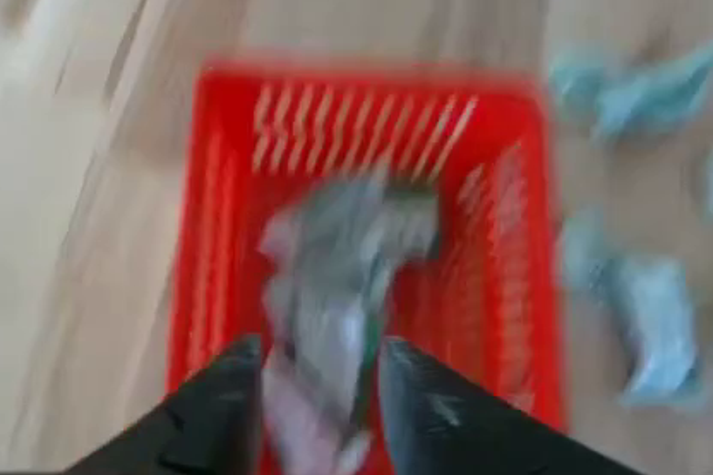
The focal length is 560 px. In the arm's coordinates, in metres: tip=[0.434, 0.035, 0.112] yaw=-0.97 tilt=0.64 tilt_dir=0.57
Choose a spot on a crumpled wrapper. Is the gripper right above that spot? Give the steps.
Crumpled wrapper: pixel (324, 328)
Where the gripper would land: (302, 398)
Gap right in the picture ≈ 0.008 m
Gap up in the picture ≈ 0.025 m
Picture right, in the arm's axes = (cos(yaw), sin(yaw)) = (cos(-0.97), sin(-0.97)) = (0.565, -0.825)
Picture up, in the arm's axes = (-sin(yaw), cos(yaw)) = (0.825, 0.565)
Move = gap right * picture right + gap up * picture up = 0.008 * (0.565, -0.825) + 0.025 * (0.825, 0.565) = (0.025, 0.008) m
New position = tip + move = (0.434, 0.035) + (0.025, 0.008) = (0.459, 0.043) m
Distance to move = sqrt(0.025^2 + 0.008^2) = 0.026 m
Lined up (within 0.02 m)? 0.026 >= 0.02, so no
